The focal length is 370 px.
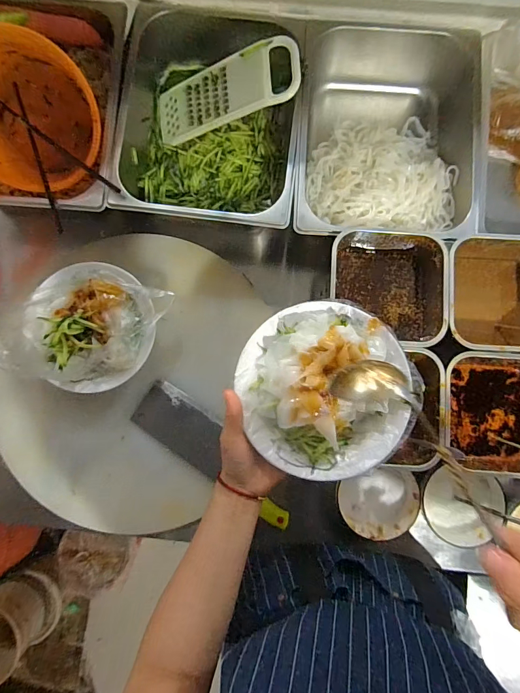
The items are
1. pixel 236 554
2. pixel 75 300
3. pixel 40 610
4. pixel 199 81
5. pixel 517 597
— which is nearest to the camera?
pixel 517 597

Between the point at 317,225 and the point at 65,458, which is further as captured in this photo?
the point at 65,458

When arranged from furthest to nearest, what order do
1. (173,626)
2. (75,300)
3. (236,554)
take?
(75,300) > (236,554) > (173,626)

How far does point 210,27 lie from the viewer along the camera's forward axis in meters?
0.587

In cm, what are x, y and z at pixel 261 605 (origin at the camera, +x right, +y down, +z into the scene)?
(0.2, 30.7, 44.0)

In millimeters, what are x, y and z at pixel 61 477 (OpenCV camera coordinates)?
(-307, 203, 576)

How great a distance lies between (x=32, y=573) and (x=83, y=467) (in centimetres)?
85.6

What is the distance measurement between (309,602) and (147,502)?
27.9 centimetres

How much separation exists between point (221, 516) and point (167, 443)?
0.202 metres

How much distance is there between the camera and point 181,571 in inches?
15.31

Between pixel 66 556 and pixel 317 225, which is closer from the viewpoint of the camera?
pixel 317 225

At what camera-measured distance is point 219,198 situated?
614mm

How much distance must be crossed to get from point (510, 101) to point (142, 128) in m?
0.576

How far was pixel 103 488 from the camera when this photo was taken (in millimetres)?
576

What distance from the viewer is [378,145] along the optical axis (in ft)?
1.871

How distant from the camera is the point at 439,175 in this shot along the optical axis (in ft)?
1.857

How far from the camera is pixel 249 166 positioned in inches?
24.06

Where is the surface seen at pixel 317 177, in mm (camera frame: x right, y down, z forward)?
(91, -270, 591)

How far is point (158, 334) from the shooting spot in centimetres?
59.3

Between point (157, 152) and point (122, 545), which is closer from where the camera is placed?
point (157, 152)

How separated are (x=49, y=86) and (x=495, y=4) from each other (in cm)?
65.0

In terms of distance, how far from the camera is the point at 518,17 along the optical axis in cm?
52.5

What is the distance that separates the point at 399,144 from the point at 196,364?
0.477 meters
